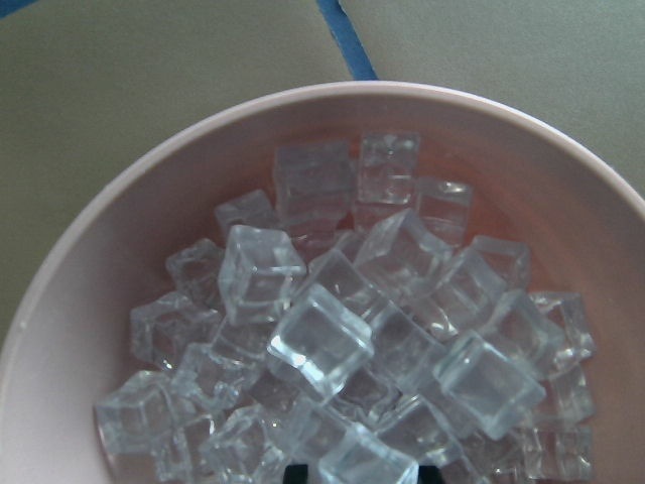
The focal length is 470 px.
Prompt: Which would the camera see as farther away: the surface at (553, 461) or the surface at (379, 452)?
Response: The surface at (553, 461).

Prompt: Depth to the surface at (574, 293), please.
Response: 169 millimetres.

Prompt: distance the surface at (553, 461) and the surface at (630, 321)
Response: 61 millimetres.

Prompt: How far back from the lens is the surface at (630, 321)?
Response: 154 millimetres.

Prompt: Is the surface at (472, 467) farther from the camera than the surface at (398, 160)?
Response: Yes.

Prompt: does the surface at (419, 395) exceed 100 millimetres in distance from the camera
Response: Yes.

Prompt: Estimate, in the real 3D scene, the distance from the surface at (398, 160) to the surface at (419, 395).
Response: 80 millimetres.

